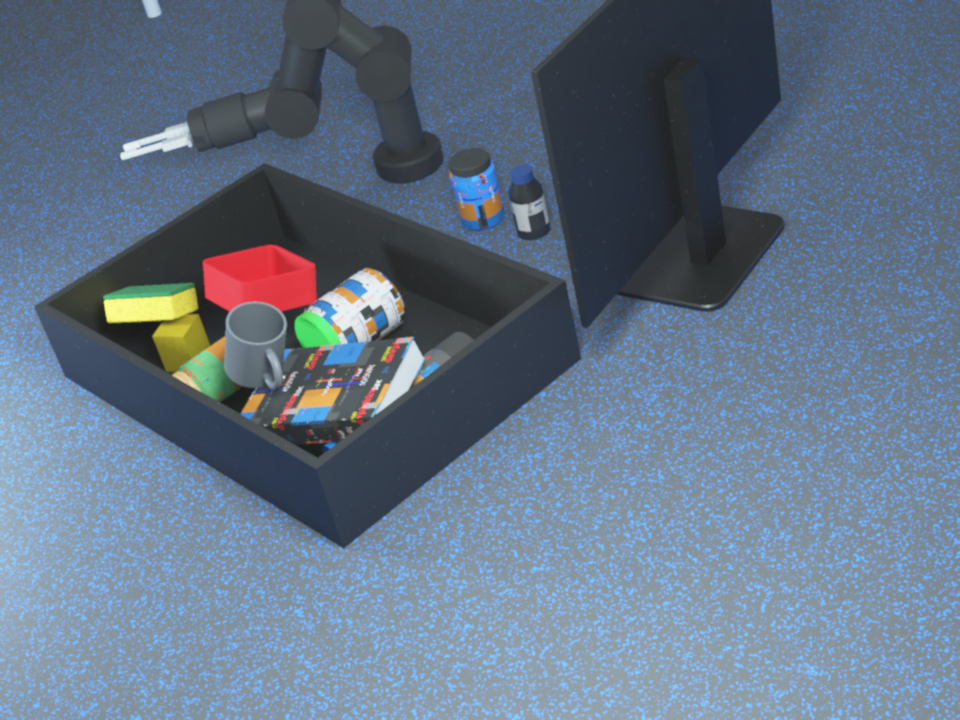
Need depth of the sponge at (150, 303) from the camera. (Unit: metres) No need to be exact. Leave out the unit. 2.1
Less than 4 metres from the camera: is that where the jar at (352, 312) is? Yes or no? Yes.
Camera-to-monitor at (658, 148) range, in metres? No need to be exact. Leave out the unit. 2.0
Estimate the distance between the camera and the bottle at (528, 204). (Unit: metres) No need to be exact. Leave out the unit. 2.2
